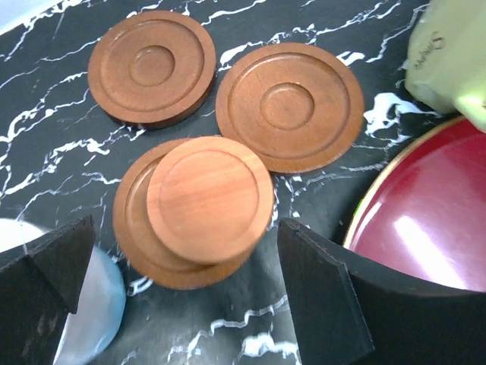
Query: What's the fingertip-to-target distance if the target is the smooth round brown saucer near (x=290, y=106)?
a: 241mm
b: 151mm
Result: b
